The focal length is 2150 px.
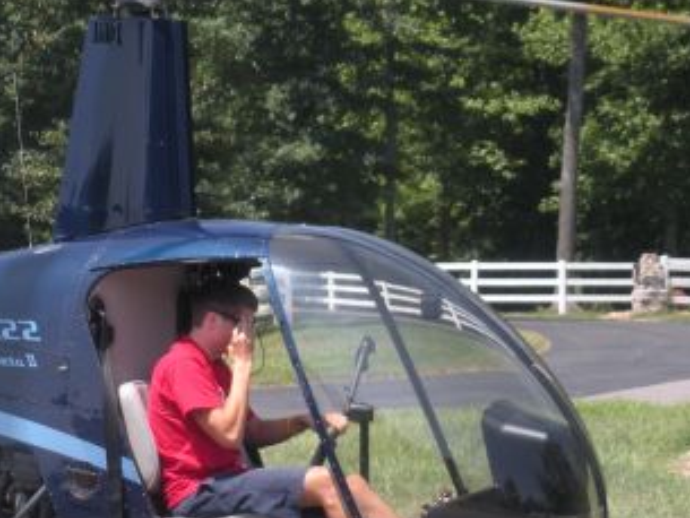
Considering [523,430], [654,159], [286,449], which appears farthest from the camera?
[654,159]

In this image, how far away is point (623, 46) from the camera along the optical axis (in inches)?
2101

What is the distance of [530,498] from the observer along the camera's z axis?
7.37 metres

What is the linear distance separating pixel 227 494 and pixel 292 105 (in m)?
45.0

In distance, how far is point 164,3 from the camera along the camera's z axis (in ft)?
28.2

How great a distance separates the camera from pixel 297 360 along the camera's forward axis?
742cm

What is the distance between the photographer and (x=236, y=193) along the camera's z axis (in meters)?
52.4

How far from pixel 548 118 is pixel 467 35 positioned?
3.38m

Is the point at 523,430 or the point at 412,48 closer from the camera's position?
the point at 523,430

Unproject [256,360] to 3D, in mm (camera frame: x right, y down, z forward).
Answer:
(-349, 403, 8520)

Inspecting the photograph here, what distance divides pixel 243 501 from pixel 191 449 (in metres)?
0.32

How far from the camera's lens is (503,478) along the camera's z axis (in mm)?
7394

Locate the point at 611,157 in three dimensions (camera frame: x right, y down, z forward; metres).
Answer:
(6.58, -2.51, 53.91)

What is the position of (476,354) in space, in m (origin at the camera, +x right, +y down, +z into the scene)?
(0.46, 0.34, 7.65)

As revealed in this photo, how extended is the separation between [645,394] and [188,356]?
1647 centimetres

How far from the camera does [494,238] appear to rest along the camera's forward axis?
6071 centimetres

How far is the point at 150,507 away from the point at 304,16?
44.6 m

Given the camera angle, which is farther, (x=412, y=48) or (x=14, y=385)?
(x=412, y=48)

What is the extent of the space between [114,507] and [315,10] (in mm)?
44604

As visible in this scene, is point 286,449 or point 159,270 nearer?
point 159,270

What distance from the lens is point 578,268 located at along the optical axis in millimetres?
44376

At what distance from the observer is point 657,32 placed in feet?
172

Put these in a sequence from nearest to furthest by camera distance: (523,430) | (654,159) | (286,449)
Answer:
(523,430)
(286,449)
(654,159)
